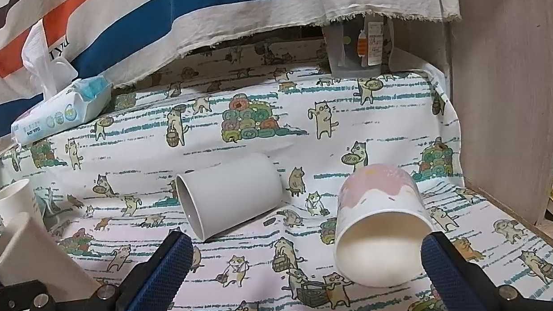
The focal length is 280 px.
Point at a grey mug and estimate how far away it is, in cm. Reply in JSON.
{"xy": [230, 199], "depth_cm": 28.2}
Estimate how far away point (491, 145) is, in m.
0.306
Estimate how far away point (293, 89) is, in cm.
35.1
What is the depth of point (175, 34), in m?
0.288
